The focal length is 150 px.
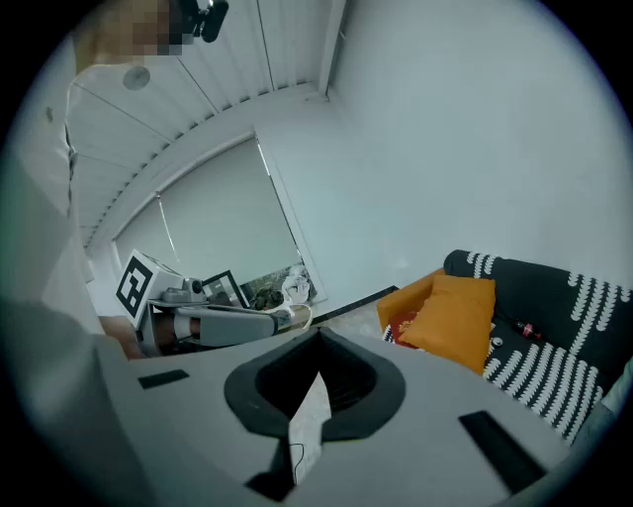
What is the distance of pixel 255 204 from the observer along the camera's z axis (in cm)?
162.2

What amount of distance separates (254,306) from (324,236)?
4.070 feet

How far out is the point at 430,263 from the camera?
1.121 meters

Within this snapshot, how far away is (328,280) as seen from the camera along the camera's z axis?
171.2 cm

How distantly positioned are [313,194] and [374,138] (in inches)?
33.37

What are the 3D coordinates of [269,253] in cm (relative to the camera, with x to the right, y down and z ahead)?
(-57.9, 1.5, 171.1)

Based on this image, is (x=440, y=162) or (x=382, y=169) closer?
(x=440, y=162)

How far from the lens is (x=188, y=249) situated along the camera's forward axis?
1.609m

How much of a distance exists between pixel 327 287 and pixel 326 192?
1.075m

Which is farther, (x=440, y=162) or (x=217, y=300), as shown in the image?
(x=217, y=300)

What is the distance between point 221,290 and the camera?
1434 millimetres

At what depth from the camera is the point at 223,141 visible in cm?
144.5

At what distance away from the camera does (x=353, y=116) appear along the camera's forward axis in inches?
50.54

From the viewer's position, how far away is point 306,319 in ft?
4.810

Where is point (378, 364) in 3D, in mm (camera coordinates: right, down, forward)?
(28, 52, 57)

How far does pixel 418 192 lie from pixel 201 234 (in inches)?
93.09

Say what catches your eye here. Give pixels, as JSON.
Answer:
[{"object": "orange pillow", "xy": [455, 320]}]
